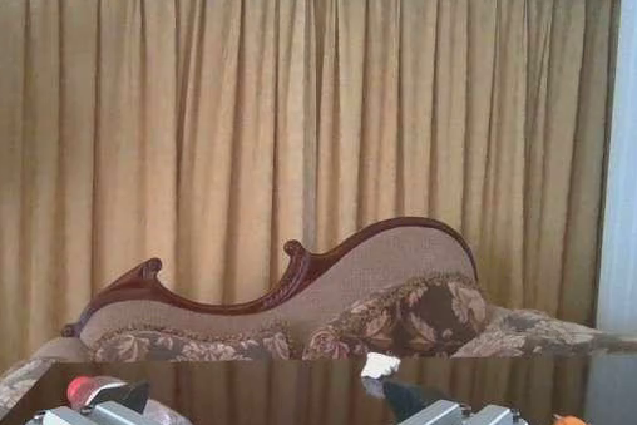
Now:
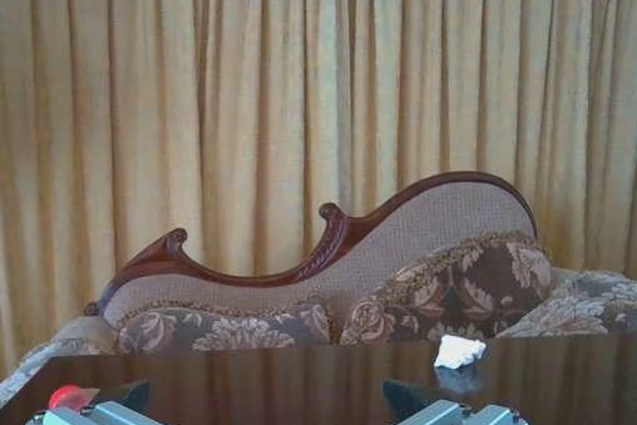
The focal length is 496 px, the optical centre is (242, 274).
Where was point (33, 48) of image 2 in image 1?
[24, 85]
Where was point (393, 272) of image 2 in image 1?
[348, 305]
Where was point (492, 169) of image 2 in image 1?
[440, 216]
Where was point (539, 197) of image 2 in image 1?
[484, 243]
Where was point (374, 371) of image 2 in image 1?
[314, 378]
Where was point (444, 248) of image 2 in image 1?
[394, 285]
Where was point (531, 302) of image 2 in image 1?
[468, 335]
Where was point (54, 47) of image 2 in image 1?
[44, 85]
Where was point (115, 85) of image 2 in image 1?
[100, 123]
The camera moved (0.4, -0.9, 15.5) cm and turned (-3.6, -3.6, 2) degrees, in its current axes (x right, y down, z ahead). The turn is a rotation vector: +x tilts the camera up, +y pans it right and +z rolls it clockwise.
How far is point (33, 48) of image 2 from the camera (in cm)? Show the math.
Same point in image 1: (24, 85)
Lens distortion: small
Without the rotation = (24, 85) rotated by (3.6, 3.6, -2) degrees = (48, 61)
Parallax in x = 48 - 33 = 15 px
Pixels from centre = 48 - 242 = -194 px
Depth = (focal length * move right - pixels from centre * move ahead) / parallax = (496 * 0.4 - (-194) * 15.5) / 15 = (198.4 - (-3007)) / 15 = 3205.4 / 15 = 213.7 cm
